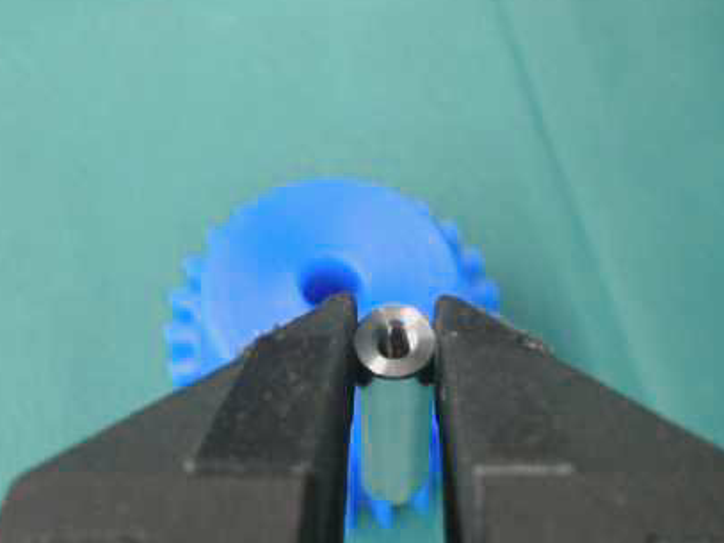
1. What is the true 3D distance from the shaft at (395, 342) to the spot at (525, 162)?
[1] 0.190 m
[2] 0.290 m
1
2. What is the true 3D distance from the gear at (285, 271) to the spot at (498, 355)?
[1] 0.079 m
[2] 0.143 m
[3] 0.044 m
2
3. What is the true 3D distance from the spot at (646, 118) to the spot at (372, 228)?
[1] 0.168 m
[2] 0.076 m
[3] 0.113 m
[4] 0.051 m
3
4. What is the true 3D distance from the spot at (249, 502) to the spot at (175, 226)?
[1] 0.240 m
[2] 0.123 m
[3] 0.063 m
1
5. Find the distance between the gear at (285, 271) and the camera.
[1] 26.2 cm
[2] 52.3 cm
1
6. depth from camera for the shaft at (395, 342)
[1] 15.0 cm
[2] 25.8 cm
1
